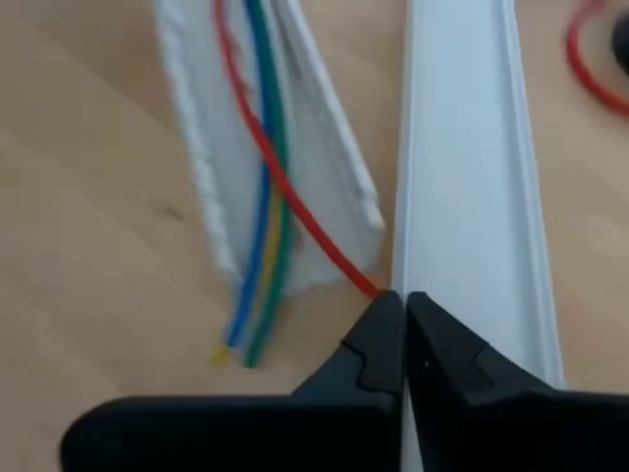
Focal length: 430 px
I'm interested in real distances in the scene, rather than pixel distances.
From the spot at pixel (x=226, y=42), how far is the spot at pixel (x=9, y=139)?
104 millimeters.

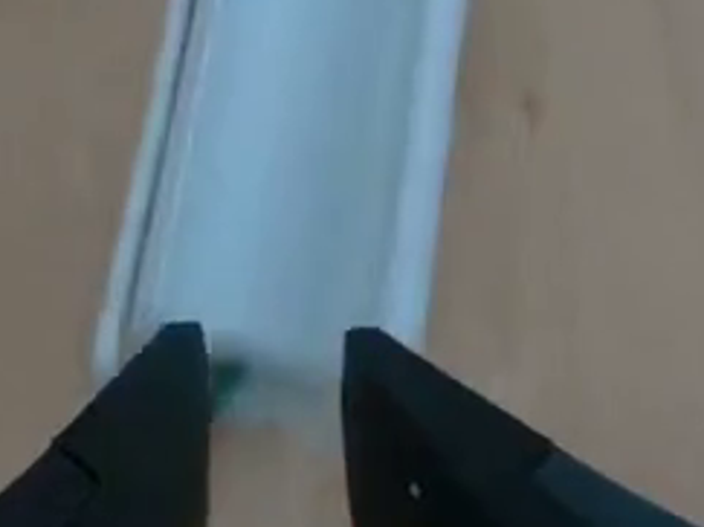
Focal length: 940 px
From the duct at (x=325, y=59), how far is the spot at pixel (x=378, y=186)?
29 millimeters.

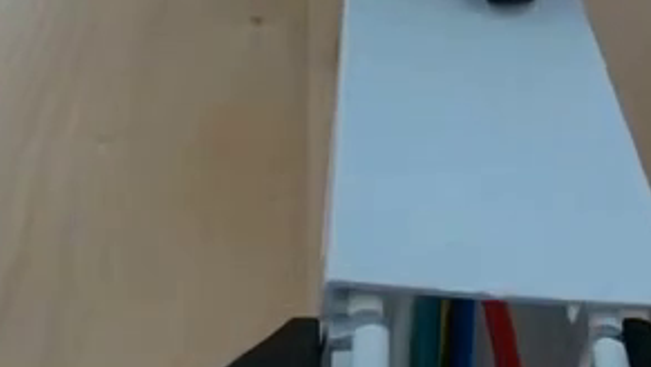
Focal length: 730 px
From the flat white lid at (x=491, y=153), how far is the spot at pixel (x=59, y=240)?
97 millimeters.

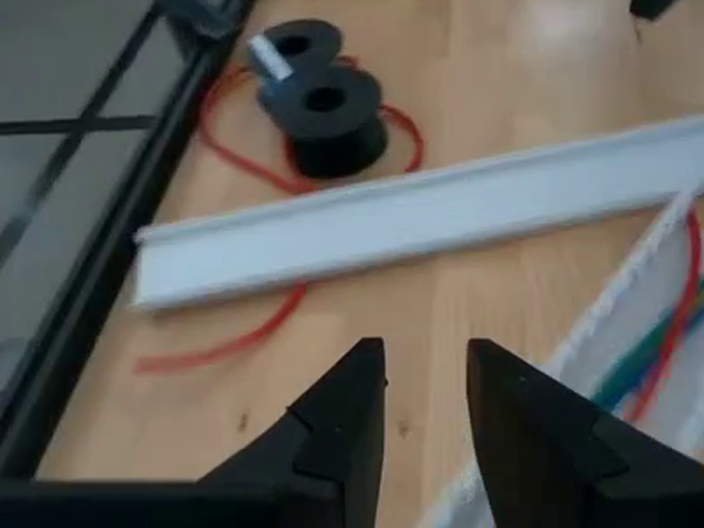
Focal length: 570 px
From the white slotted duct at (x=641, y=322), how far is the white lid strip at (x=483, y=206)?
100 millimeters.

